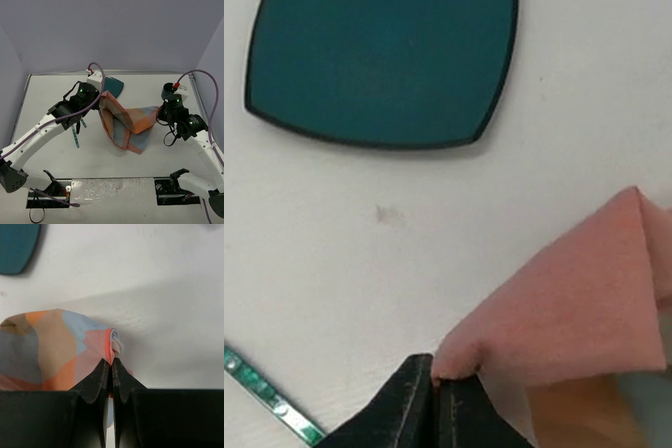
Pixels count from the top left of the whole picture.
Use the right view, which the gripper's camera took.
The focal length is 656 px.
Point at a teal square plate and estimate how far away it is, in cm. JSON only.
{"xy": [383, 32], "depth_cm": 46.3}
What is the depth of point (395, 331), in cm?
43.1
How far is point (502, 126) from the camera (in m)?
0.461
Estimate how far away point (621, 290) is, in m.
0.143
